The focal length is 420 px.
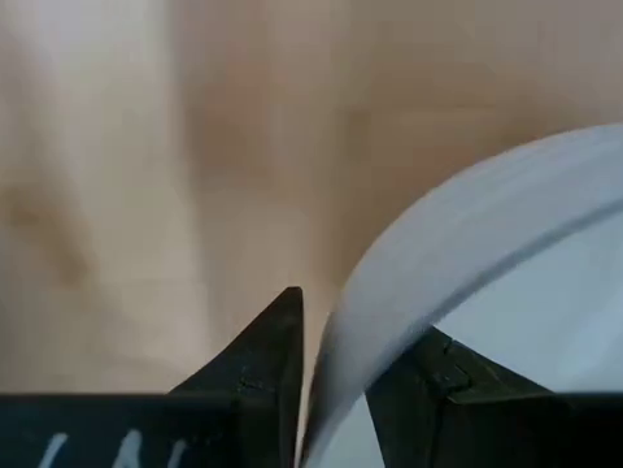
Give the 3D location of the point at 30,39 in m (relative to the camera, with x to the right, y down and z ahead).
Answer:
(-0.072, -0.049, 0.103)

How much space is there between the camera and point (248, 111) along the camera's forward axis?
4.62 inches

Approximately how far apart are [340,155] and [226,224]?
0.041m

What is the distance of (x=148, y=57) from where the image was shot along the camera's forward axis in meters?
0.108

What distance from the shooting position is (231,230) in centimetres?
13.4

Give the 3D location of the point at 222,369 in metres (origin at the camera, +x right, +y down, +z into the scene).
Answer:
(-0.014, 0.021, 0.064)

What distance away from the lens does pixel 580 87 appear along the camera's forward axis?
12.5cm

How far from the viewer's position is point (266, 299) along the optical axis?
0.147 metres

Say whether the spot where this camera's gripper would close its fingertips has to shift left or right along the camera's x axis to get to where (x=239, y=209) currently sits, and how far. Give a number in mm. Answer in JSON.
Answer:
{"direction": "left", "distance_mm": 27}

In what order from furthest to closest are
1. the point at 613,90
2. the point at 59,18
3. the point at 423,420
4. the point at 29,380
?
the point at 29,380 > the point at 613,90 > the point at 59,18 > the point at 423,420

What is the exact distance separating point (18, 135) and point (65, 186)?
0.70 inches

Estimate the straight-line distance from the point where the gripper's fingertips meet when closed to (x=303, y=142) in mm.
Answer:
49

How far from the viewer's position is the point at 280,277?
14.4 cm

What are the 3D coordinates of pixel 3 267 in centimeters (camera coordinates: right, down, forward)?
(-10.0, 1.1, 13.0)

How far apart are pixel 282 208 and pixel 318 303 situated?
39 mm

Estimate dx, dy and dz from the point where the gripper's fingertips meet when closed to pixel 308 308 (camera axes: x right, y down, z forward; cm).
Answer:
(-0.6, 0.7, 4.1)

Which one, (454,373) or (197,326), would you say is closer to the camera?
(454,373)

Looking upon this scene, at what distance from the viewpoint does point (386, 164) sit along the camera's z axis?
0.129m

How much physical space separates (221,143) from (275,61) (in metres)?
0.027

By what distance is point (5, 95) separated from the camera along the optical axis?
0.108 m

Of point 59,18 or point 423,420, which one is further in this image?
point 59,18

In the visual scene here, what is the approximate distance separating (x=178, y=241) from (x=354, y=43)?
79mm

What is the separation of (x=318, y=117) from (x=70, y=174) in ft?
0.244

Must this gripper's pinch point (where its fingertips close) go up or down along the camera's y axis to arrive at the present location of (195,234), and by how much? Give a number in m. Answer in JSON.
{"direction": "up", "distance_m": 0.020}

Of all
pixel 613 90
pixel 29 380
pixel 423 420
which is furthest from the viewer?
pixel 29 380

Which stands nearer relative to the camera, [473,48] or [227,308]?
[473,48]

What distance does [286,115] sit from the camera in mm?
119
